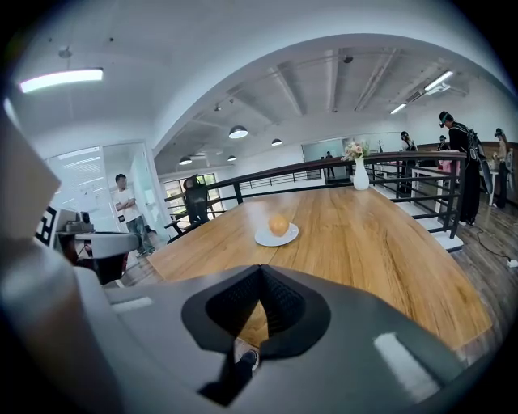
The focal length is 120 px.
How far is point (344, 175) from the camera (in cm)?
549.0
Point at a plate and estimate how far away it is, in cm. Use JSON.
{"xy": [265, 239], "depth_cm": 39.8}
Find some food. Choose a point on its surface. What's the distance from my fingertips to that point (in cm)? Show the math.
Where the fingertips would meet: pixel (253, 262), depth ≈ 10.7 cm
Food: pixel (278, 225), depth ≈ 37.8 cm
Ahead = object depth - fingertip depth = 37.8 - 10.7 = 27.1 cm
Right of the fingertips ≈ 6.4 cm
Down from the fingertips ≈ 1.0 cm
Straight-line distance = √(ahead² + right² + down²) = √(27.1² + 6.4² + 1.0²) = 27.9 cm
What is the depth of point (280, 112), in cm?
459.4
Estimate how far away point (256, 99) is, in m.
3.45
